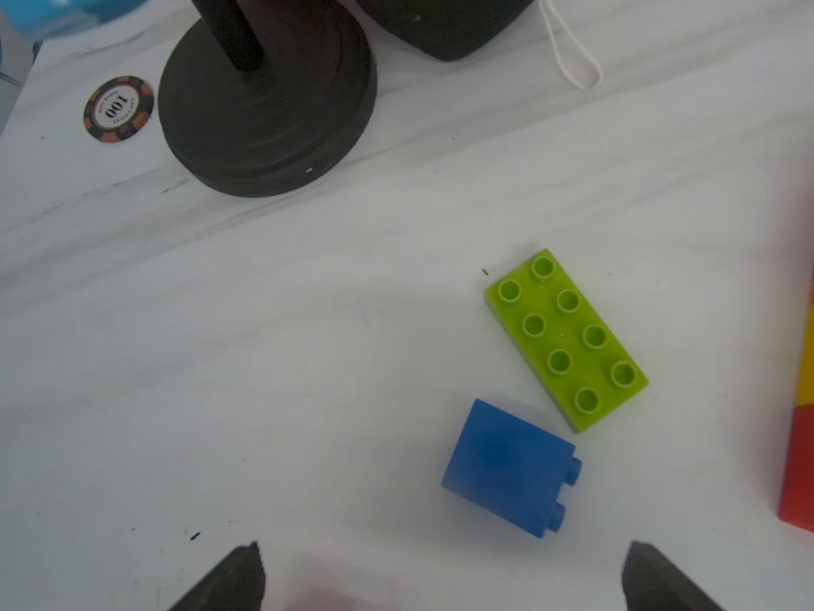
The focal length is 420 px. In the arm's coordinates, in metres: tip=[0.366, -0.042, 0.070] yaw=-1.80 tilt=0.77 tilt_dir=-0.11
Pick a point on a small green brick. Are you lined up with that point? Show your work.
Small green brick: pixel (587, 371)
Where the gripper would land if lowered vertically: (464, 531)
Error right in the picture ≈ 0.048 m
Error up in the picture ≈ 0.054 m
Picture right, in the arm's axes = (cos(yaw), sin(yaw)) = (cos(-1.80), sin(-1.80)) = (-0.227, -0.974)
Picture up, in the arm's axes = (-sin(yaw), cos(yaw)) = (0.974, -0.227)
Move = error right × picture right + error up × picture up = 0.048 × (-0.227, -0.974) + 0.054 × (0.974, -0.227) = (0.042, -0.059) m
New position = tip + move = (0.366, -0.042) + (0.042, -0.059) = (0.408, -0.101) m
Length of the move = √(0.042² + (-0.059)²) = 0.072 m
Lined up (within 0.02 m)? 0.072 ≥ 0.02, so no
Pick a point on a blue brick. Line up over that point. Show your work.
Blue brick: pixel (509, 469)
Where the gripper would land if lowered vertically: (464, 531)
Error right in the picture ≈ 0.018 m
Error up in the picture ≈ 0.022 m
Picture right, in the arm's axes = (cos(yaw), sin(yaw)) = (cos(-1.80), sin(-1.80)) = (-0.227, -0.974)
Picture up, in the arm's axes = (-sin(yaw), cos(yaw)) = (0.974, -0.227)
Move = error right × picture right + error up × picture up = 0.018 × (-0.227, -0.974) + 0.022 × (0.974, -0.227) = (0.017, -0.023) m
New position = tip + move = (0.366, -0.042) + (0.017, -0.023) = (0.383, -0.065) m
Length of the move = √(0.017² + (-0.023)²) = 0.029 m
Lined up to begin with (within 0.02 m)? 0.029 ≥ 0.02, so no
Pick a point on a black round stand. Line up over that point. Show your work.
Black round stand: pixel (263, 125)
Where the gripper would land if lowered vertically: (464, 531)
Error right in the picture ≈ -0.090 m
Error up in the picture ≈ 0.166 m
Picture right, in the arm's axes = (cos(yaw), sin(yaw)) = (cos(-1.80), sin(-1.80)) = (-0.227, -0.974)
Picture up, in the arm's axes = (-sin(yaw), cos(yaw)) = (0.974, -0.227)
Move = error right × picture right + error up × picture up = -0.090 × (-0.227, -0.974) + 0.166 × (0.974, -0.227) = (0.182, 0.050) m
New position = tip + move = (0.366, -0.042) + (0.182, 0.050) = (0.548, 0.008) m
Length of the move = √(0.182² + 0.050²) = 0.189 m
Lined up to begin with (within 0.02 m)? 0.189 ≥ 0.02, so no
